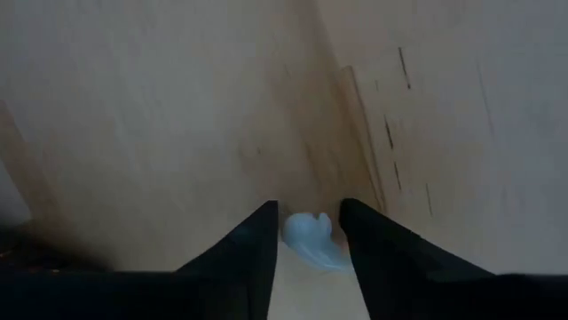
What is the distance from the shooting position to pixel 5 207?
0.104 m

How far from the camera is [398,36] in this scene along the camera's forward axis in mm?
82

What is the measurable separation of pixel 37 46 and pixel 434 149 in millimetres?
128

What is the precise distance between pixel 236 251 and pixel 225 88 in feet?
0.161

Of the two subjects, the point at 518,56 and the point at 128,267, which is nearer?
the point at 518,56

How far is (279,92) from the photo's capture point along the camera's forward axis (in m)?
0.088

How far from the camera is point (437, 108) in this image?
8.6cm

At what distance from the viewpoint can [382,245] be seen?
0.254ft

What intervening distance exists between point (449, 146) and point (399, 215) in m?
0.027

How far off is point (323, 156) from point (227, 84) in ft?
0.122

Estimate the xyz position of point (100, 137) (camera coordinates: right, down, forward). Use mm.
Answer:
(-62, -8, 96)

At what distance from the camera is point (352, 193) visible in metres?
0.095

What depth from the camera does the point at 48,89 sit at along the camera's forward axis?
0.093m

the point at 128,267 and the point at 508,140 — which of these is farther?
the point at 128,267

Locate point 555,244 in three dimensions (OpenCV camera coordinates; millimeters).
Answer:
(88, 28, 94)

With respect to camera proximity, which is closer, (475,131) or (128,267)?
(475,131)

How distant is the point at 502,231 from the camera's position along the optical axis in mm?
94

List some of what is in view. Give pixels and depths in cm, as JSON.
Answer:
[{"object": "small white ghost", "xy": [310, 239], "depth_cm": 9.3}]
